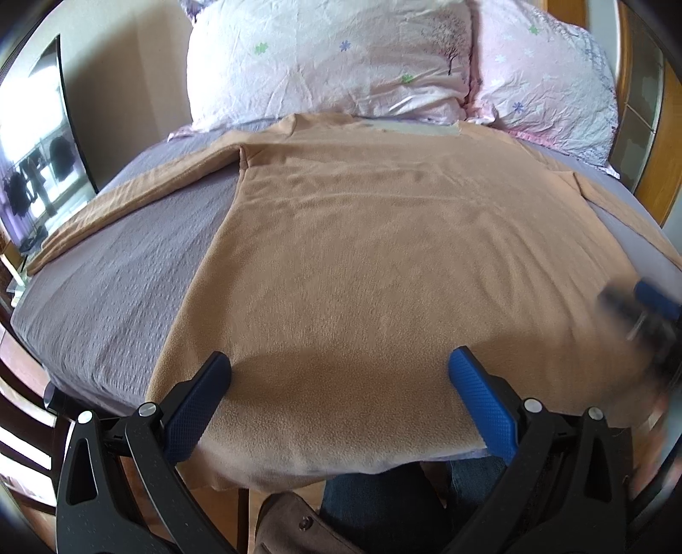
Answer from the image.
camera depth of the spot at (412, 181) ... 208 mm
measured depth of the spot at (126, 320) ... 124 mm
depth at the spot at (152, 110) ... 461 mm
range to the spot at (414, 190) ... 198 mm
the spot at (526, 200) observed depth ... 201 mm
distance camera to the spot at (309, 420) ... 92 mm
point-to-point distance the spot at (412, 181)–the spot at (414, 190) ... 15 mm
